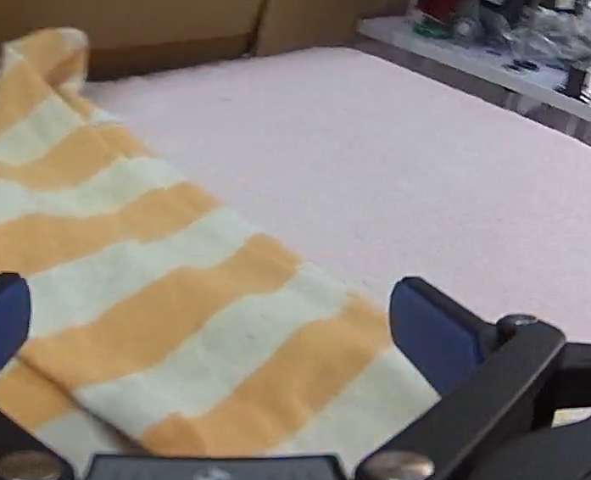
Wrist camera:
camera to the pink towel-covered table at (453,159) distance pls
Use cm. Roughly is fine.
40 cm
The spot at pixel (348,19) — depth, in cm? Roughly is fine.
66 cm
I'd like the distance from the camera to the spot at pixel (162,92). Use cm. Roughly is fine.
41 cm
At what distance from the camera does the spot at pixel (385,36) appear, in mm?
675 mm
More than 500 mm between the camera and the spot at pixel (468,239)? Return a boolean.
false
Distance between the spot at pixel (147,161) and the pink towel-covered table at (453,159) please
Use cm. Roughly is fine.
20 cm
